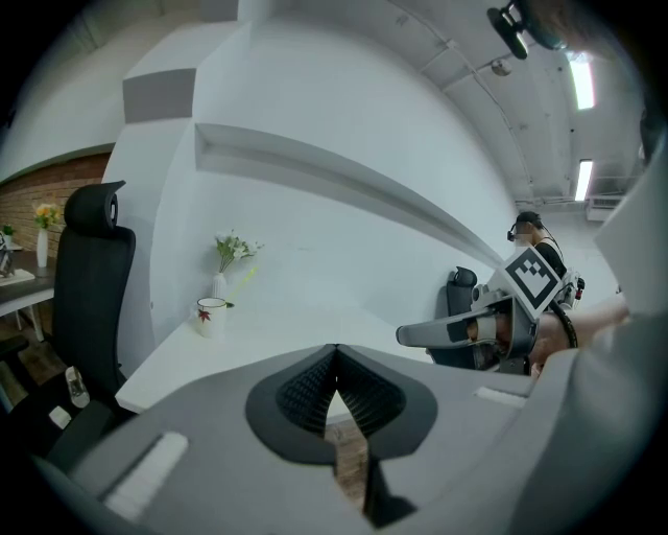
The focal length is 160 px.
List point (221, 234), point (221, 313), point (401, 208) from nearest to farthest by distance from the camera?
point (221, 313)
point (221, 234)
point (401, 208)

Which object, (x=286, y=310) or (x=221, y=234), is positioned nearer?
(x=221, y=234)

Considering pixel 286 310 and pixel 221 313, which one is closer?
pixel 221 313

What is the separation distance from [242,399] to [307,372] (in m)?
0.03

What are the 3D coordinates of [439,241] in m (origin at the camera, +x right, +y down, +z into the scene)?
(0.861, -0.200, 1.134)

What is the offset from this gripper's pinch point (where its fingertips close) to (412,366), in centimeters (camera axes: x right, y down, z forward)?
(3.3, -0.2, -4.1)

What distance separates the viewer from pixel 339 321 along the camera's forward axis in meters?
0.66

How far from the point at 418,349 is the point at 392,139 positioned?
102.4cm

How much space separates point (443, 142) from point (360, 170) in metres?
0.92

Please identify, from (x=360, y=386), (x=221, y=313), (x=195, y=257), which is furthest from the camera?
(x=195, y=257)

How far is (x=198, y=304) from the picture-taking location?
1.027 feet

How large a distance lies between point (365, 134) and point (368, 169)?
19.7 centimetres

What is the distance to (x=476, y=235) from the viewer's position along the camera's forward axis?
1159mm

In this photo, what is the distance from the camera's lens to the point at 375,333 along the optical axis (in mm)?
580

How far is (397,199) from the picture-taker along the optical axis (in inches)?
36.48

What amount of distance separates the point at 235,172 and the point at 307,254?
0.52m

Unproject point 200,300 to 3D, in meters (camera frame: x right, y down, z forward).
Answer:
(-0.352, 0.090, 0.340)

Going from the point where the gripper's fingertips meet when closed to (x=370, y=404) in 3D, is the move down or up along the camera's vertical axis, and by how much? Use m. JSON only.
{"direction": "down", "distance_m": 0.019}

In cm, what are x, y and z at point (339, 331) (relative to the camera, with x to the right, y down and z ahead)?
(2.1, 24.0, 55.4)

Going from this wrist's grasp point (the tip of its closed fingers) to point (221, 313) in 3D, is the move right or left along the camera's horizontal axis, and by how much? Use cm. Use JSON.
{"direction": "left", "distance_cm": 30.0}

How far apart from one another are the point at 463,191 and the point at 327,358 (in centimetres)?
160.1

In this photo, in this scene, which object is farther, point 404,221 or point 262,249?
point 404,221

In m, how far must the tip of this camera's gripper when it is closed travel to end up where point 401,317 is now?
1.08

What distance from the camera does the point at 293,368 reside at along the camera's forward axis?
68 mm

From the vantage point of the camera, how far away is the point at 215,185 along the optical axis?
0.56 m

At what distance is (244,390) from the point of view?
1.86 inches

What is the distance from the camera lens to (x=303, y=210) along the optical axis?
72.4 cm
